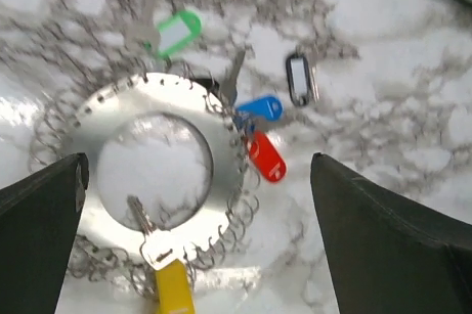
How far are the tips of the gripper jaws from the yellow tag at pixel (176, 303) in centimeters? Round it.
~16 cm

